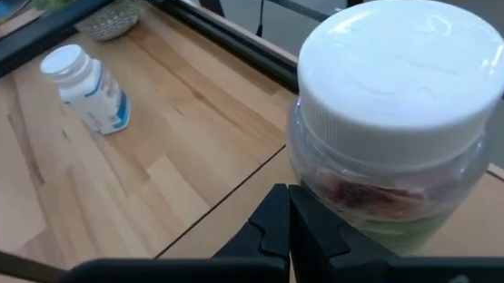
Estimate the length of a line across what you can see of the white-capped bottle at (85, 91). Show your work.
True size: about 5.1 cm
Opposite edges: (67, 106), (110, 72)
Size in the image = sqrt((110 - 67)^2 + (106 - 72)^2) = 55 px
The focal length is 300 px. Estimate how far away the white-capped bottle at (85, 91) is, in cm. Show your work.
Distance from the camera = focal length * true size / size in the image = 300 * 5.1 / 55 = 27.8 cm
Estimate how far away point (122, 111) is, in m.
0.31
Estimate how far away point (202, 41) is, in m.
0.38
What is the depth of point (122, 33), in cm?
41.6
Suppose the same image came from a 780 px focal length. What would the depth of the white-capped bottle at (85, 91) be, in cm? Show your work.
Distance from the camera = focal length * true size / size in the image = 780 * 5.1 / 55 = 72.3 cm
